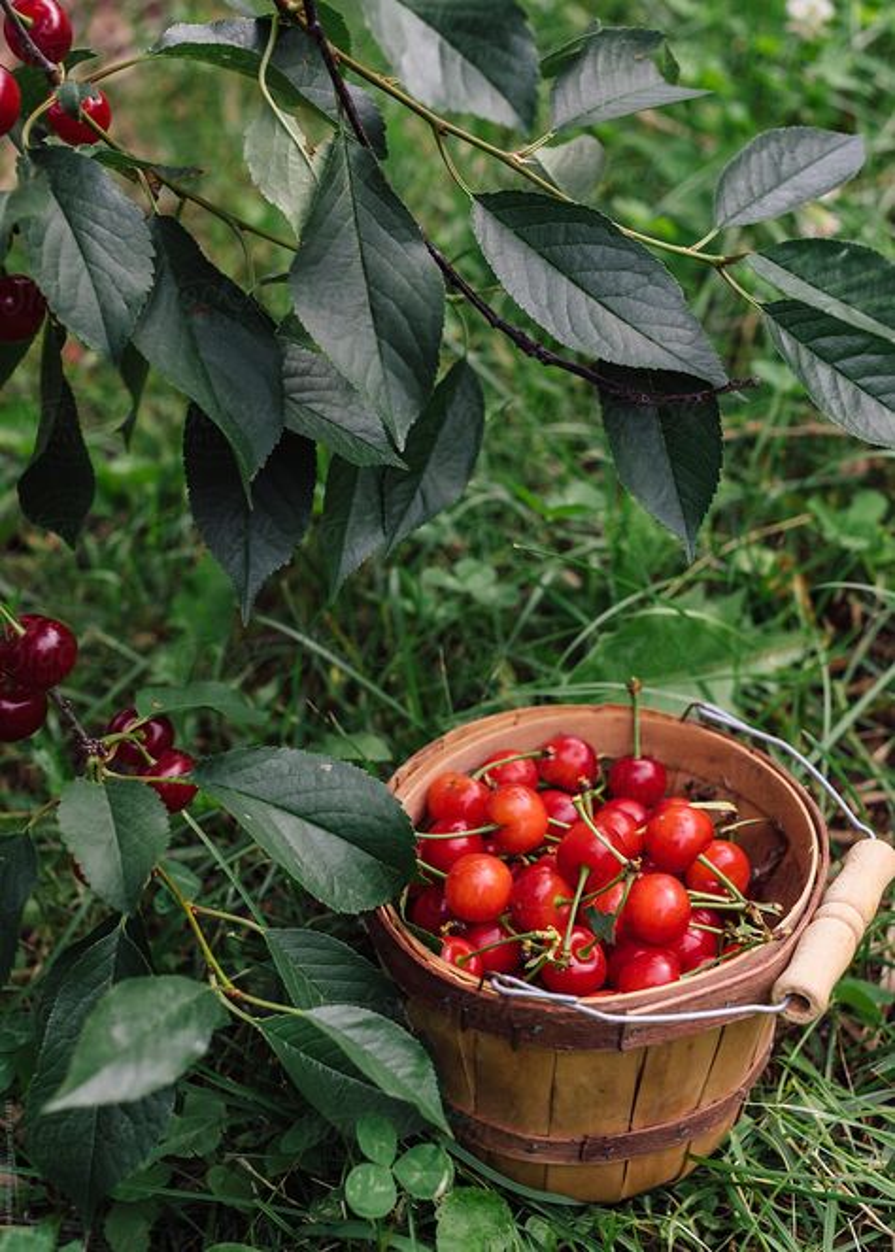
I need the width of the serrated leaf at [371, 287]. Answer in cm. 4.4 centimetres
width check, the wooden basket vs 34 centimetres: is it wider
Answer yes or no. no
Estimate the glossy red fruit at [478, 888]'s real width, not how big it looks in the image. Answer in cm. 2.3 centimetres
